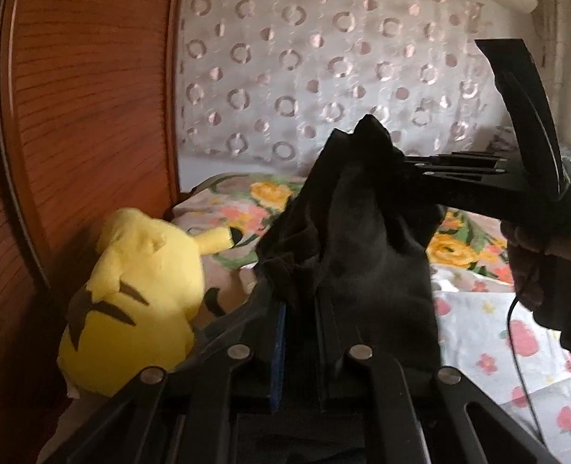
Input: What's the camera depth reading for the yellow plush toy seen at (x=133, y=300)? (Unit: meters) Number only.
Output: 0.399
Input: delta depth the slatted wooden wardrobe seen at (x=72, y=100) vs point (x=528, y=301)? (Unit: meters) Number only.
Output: 0.281
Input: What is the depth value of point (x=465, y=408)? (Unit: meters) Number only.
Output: 0.049
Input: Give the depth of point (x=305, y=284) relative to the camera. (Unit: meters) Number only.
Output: 0.118
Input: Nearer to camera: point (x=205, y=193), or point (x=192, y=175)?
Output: point (x=205, y=193)
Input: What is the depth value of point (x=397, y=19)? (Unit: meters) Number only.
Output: 1.368
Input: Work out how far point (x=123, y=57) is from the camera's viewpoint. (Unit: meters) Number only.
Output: 0.565
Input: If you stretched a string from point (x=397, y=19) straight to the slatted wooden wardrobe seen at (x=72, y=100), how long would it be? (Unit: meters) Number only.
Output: 1.859
